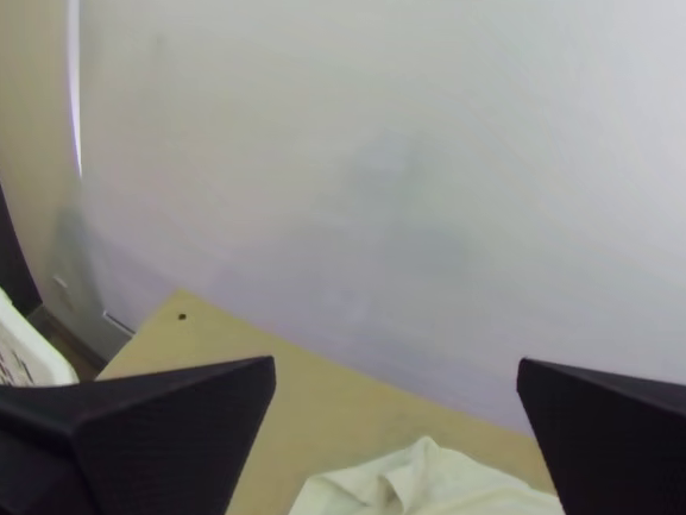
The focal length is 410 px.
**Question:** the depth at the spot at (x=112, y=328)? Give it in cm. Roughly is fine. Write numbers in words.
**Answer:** eighty-three centimetres

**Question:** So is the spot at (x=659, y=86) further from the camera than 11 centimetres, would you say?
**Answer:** yes

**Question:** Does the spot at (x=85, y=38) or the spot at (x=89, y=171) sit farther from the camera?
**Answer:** the spot at (x=89, y=171)

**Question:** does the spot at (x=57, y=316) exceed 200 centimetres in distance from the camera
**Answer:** no

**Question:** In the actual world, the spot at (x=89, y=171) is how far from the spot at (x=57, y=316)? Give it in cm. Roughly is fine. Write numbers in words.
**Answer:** eighty-two centimetres

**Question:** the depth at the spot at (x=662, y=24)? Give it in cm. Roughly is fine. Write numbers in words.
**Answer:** nineteen centimetres

